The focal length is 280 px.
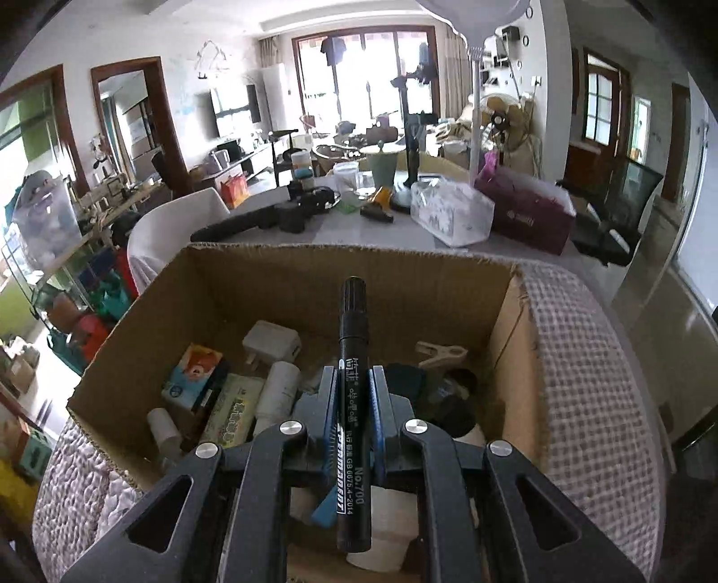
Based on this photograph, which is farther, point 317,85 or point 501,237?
point 317,85

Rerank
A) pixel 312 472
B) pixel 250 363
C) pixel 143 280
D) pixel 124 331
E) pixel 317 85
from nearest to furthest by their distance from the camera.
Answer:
pixel 312 472
pixel 124 331
pixel 250 363
pixel 143 280
pixel 317 85

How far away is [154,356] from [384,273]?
24.7cm

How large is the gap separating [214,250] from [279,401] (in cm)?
16.8

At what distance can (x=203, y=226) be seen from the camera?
98.9 centimetres

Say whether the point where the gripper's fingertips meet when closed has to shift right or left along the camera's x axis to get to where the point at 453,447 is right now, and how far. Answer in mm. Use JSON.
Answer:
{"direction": "right", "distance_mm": 27}

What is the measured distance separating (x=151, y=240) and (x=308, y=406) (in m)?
1.01

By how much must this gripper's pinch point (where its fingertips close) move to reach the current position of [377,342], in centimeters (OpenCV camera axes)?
(2.6, 0.4, 16.0)

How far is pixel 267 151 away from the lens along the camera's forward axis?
344.4 cm

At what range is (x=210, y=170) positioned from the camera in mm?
2552

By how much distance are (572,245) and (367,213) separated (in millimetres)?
448

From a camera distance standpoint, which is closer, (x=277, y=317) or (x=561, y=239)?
(x=277, y=317)

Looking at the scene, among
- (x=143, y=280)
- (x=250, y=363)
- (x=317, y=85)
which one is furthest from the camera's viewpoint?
(x=317, y=85)

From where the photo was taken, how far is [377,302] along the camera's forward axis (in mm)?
256

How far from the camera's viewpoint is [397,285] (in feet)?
0.78

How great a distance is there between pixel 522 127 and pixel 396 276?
2427mm

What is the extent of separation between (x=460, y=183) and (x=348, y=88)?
14.352 feet

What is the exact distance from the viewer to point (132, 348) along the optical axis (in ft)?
0.67

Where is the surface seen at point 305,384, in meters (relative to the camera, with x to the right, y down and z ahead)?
(-0.045, 0.079, 0.262)

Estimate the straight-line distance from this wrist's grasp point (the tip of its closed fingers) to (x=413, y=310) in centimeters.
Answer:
13.9

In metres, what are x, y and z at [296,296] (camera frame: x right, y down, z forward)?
(-0.055, -0.008, 0.275)

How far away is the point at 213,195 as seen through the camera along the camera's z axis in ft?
3.33

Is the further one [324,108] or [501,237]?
[324,108]

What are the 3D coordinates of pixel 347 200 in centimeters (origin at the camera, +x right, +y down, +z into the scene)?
(-0.9, -24.7, 62.2)

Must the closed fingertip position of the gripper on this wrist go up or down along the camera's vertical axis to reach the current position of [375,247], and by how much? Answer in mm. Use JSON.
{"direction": "up", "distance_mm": 83}

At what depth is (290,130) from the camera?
2361 mm

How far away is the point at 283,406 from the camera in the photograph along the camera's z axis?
0.23m
